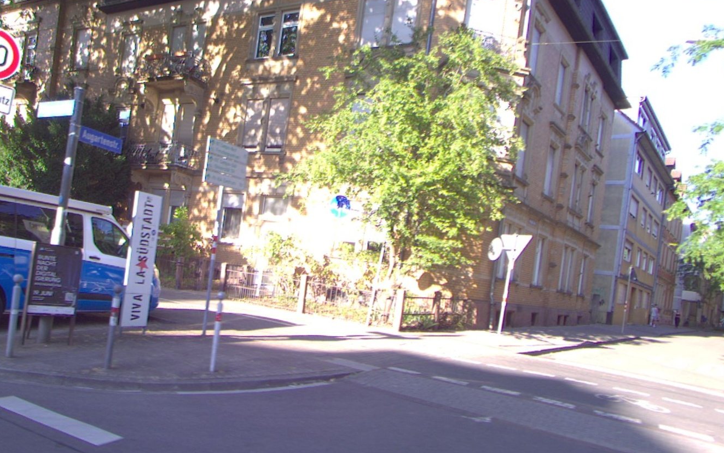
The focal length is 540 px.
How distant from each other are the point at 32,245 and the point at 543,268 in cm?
1999

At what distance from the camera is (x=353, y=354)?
31.4 ft

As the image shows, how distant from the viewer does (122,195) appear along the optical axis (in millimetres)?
21287

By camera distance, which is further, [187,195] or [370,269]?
[187,195]

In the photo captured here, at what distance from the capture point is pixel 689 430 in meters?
6.98

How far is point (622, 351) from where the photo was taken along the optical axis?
19.9 m

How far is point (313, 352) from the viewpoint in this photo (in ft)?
30.0

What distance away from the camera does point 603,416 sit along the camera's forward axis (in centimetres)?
709

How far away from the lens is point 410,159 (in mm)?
13898

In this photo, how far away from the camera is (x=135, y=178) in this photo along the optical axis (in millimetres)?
22441

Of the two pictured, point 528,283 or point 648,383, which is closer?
point 648,383

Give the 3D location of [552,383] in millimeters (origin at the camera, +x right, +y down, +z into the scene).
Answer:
(3135, 2505, 9219)

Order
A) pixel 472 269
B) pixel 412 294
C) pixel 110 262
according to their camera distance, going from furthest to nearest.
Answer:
pixel 472 269
pixel 412 294
pixel 110 262

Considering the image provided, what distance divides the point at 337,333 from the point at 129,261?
497cm

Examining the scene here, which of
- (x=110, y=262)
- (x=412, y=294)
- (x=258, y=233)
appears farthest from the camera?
(x=258, y=233)

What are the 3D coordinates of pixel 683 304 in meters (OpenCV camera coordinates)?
(37.59, 9.02, 68.07)

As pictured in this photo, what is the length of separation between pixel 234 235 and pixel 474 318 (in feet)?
32.5

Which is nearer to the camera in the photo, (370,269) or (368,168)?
(368,168)

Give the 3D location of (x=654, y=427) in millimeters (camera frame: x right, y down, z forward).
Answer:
(3504, 2352, 6832)

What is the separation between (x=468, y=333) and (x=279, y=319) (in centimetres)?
622

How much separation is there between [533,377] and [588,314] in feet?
72.9

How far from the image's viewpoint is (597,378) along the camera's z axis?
36.0ft

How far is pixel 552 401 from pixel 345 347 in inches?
159
